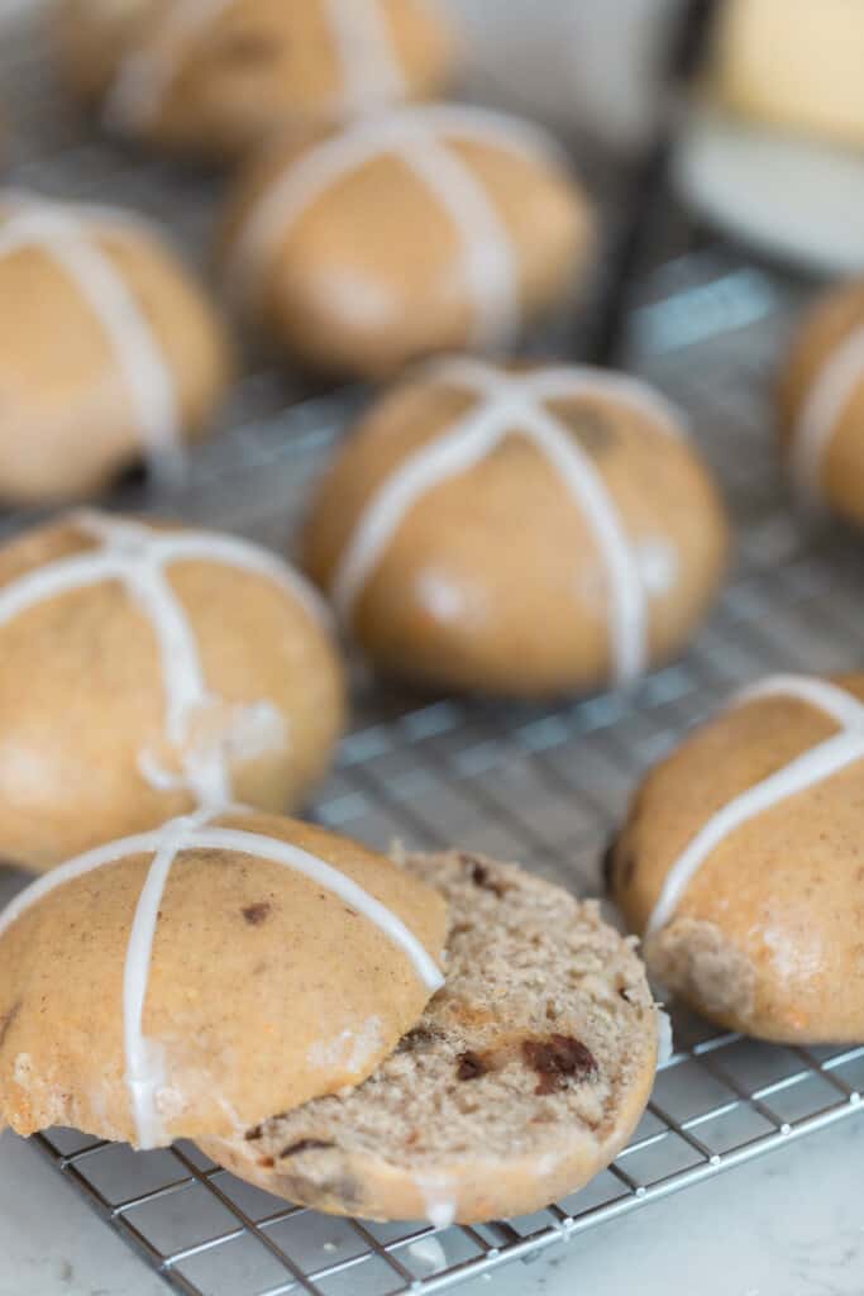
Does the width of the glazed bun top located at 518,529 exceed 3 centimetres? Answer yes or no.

Yes.

